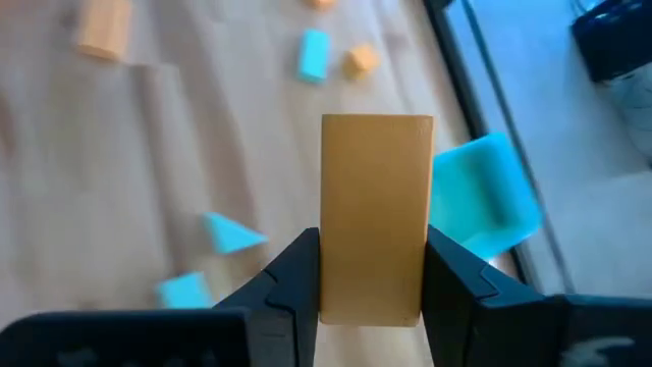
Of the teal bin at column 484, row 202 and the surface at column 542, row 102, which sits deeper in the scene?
My answer is the surface at column 542, row 102.
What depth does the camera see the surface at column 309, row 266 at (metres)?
I'd say 0.08 metres.
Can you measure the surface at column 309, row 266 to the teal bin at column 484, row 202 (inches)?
Looks like 17 inches.
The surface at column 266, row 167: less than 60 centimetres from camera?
Yep.
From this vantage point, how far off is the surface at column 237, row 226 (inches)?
Estimated at 12 inches.
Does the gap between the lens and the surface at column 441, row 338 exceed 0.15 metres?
Nope.
